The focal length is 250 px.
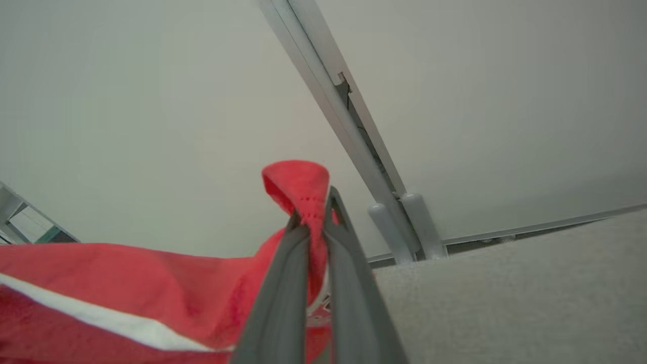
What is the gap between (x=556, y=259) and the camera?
0.18 meters

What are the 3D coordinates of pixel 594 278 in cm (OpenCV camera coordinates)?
(19.4, 7.1, 16.3)

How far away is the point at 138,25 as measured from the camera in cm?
31.5

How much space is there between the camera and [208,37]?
12.23 inches

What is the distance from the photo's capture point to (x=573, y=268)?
0.18 metres

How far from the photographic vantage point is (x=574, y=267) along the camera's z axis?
176 mm

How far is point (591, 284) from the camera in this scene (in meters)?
0.16

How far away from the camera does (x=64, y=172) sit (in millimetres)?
531

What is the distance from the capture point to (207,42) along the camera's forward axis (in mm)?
314

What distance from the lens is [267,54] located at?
31.3cm

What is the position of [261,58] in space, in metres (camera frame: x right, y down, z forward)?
(-0.078, -0.156, 0.316)

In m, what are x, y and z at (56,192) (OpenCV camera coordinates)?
(-0.669, 0.036, 0.591)
